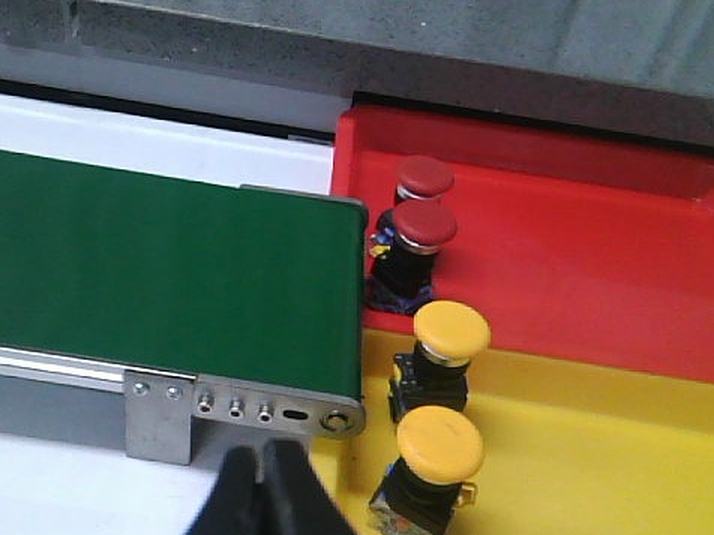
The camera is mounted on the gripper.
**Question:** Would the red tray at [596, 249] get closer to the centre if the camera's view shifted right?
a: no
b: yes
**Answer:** b

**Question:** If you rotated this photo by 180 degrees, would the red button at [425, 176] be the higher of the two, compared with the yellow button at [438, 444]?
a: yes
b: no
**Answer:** b

